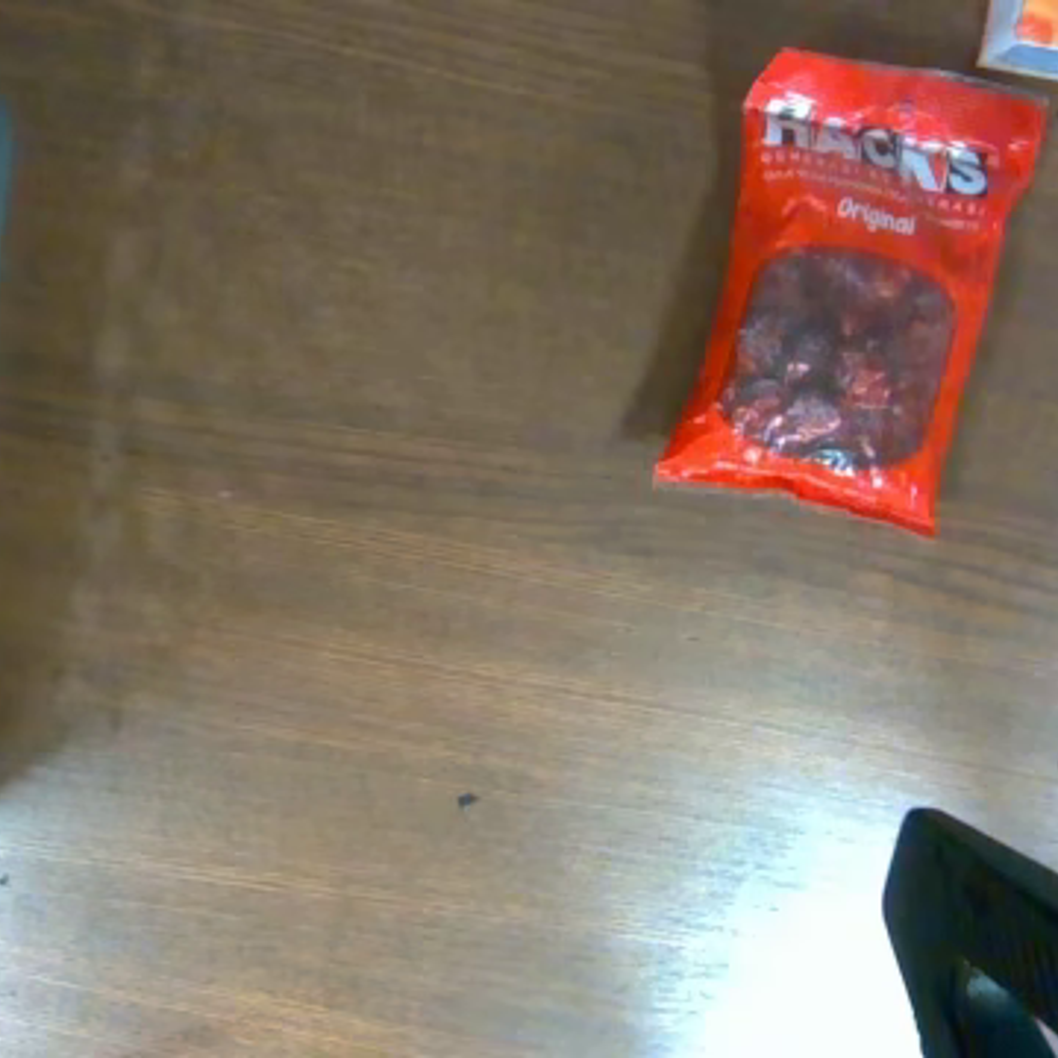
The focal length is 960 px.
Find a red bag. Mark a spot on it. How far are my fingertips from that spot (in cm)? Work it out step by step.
Where the fingertips would meet: pixel (416, 868), depth ≈ 9.5 cm
Red bag: pixel (889, 151), depth ≈ 34.6 cm
Ahead = object depth - fingertip depth = 34.6 - 9.5 = 25.1 cm
Right of the fingertips ≈ 17.0 cm
Down from the fingertips ≈ -17.3 cm
Straight-line distance = √(ahead² + right² + down²) = √(25.1² + 17.0² + (-17.3)²) = 34.9 cm
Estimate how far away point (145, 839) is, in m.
0.41
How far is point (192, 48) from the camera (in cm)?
37.0
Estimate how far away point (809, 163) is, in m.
0.35
